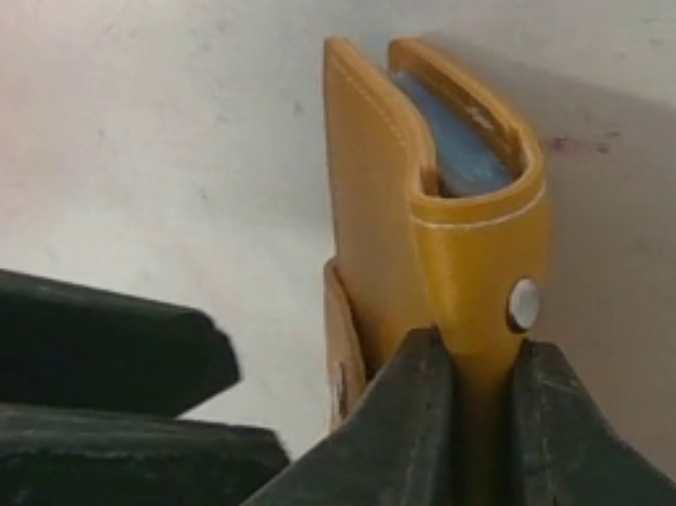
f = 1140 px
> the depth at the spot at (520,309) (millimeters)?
About 130 millimeters.
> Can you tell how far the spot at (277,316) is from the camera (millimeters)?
About 250 millimeters.
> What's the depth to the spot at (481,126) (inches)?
About 6.1 inches.
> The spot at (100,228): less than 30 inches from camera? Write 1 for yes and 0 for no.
1
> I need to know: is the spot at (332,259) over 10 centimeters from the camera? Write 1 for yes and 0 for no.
1
